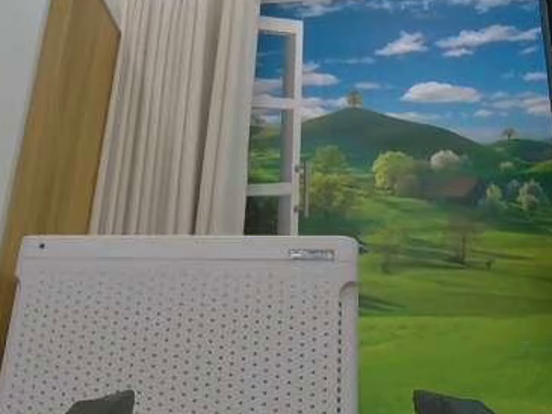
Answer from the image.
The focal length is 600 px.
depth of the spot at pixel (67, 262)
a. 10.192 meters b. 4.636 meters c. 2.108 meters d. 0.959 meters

d

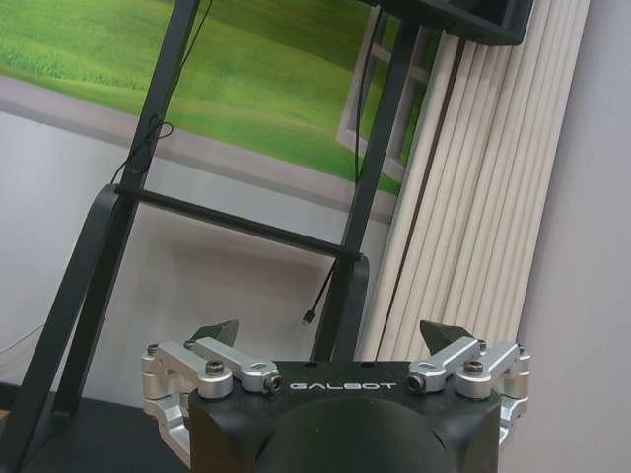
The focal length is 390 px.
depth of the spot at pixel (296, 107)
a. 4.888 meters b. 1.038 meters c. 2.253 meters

b

